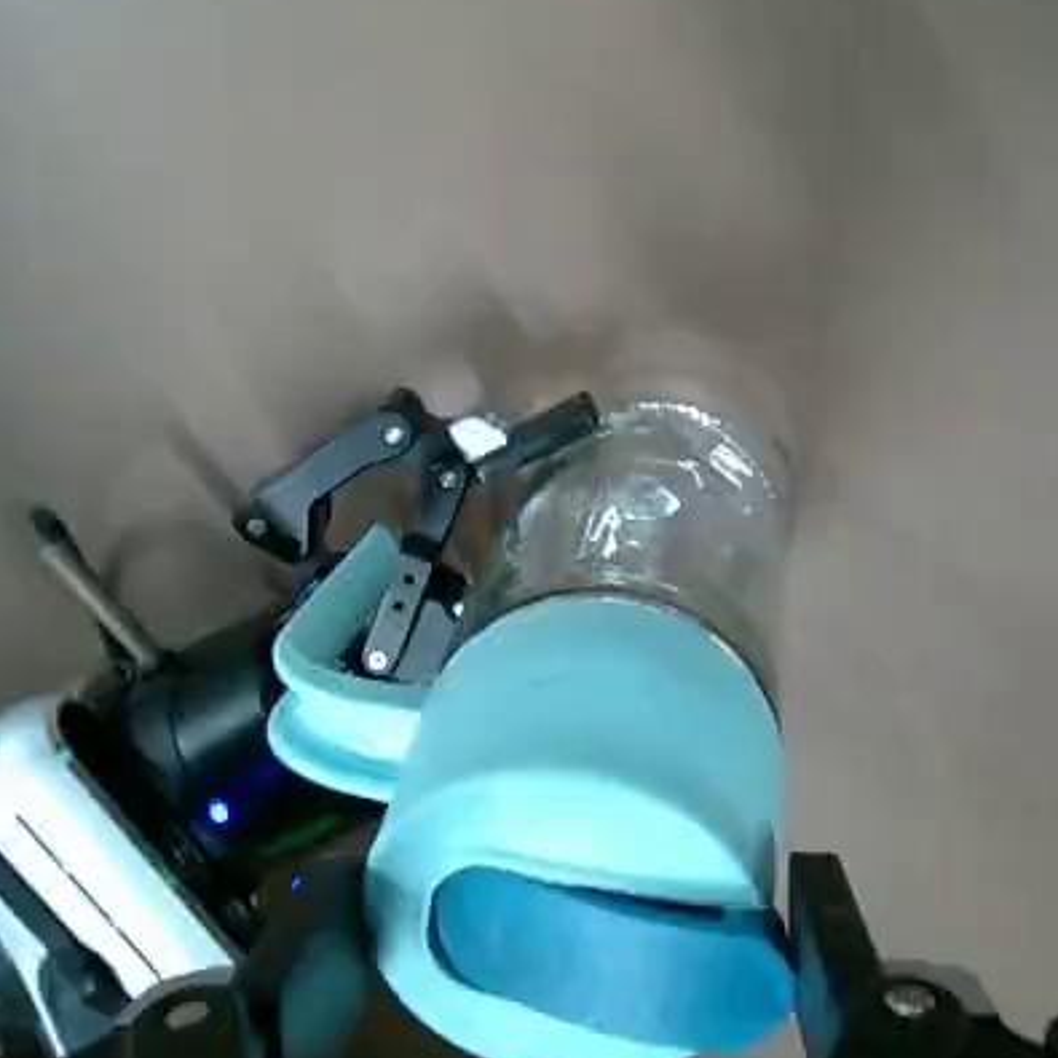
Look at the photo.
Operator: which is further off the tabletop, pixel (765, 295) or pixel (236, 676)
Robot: Pixel (236, 676)
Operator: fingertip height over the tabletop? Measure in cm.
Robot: 18.8 cm
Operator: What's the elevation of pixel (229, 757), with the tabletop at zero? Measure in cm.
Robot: 7.7 cm
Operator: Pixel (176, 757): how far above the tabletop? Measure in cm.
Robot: 7.6 cm
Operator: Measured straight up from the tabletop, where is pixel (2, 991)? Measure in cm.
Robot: 9.2 cm
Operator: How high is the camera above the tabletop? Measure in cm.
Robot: 32.3 cm
